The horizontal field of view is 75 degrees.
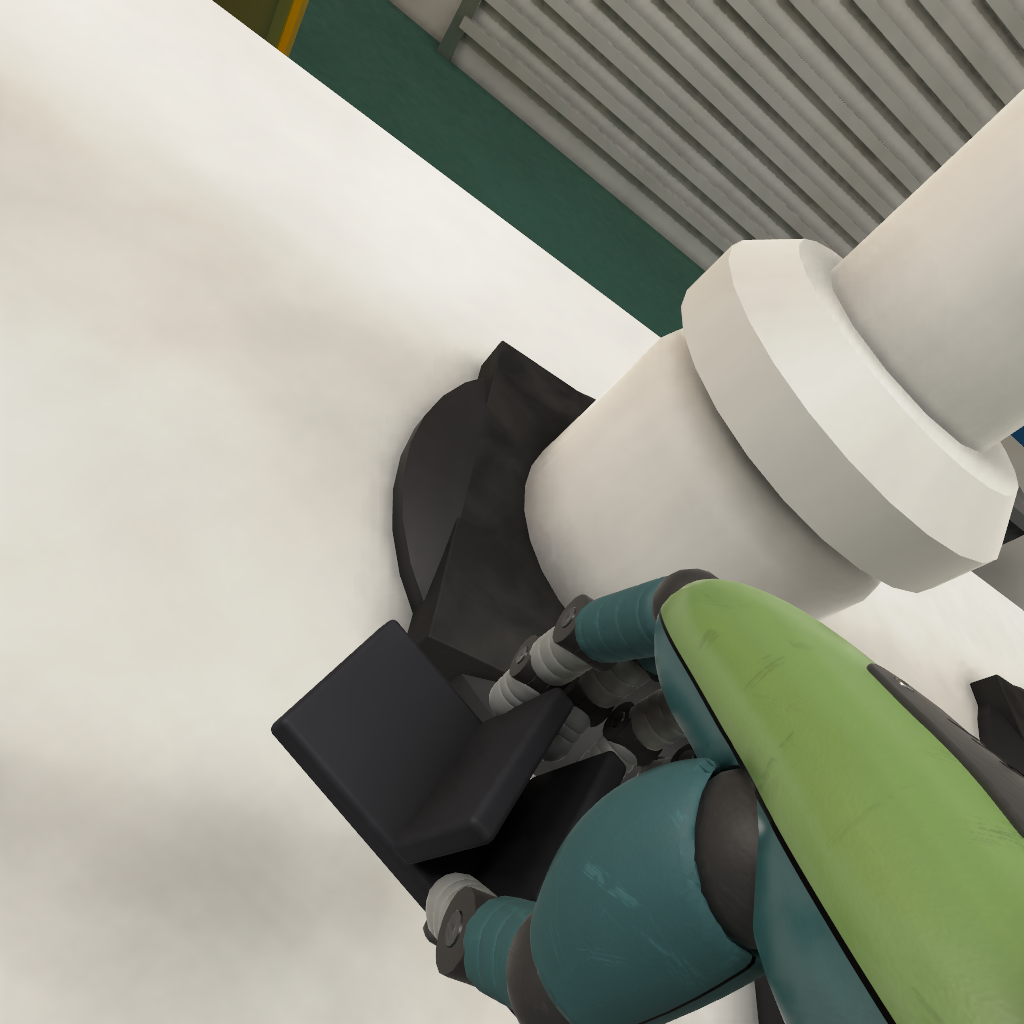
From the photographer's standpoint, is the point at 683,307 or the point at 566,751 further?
the point at 683,307

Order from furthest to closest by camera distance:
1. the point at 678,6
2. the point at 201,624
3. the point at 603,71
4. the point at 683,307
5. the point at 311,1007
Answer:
the point at 603,71, the point at 678,6, the point at 683,307, the point at 201,624, the point at 311,1007

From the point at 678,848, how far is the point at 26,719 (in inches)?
11.39

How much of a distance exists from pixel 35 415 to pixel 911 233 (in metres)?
0.446

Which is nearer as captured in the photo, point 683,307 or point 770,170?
point 683,307

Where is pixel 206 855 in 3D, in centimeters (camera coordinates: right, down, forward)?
(-13.0, 14.6, 28.2)

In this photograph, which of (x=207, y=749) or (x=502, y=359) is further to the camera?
(x=502, y=359)

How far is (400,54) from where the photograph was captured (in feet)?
9.280

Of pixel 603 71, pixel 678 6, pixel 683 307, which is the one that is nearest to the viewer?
pixel 683 307

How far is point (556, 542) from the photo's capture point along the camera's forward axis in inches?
17.03

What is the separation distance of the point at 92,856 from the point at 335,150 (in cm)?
61.4

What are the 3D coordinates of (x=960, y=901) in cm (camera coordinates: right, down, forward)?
(4.3, 3.8, 6.4)

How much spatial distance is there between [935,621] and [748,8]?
118.72 inches

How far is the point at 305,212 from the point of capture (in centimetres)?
55.8

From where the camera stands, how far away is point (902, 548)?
31.6cm

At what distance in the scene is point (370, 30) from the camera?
277.8 centimetres

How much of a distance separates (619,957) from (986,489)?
1.046ft

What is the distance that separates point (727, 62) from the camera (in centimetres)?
295.4

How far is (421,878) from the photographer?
0.579 ft

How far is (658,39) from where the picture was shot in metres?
2.926

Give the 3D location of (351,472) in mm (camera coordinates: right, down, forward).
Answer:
(-106, -26, 438)

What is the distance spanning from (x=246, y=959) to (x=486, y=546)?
24.1 centimetres

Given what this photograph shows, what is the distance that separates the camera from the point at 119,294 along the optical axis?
0.406 m
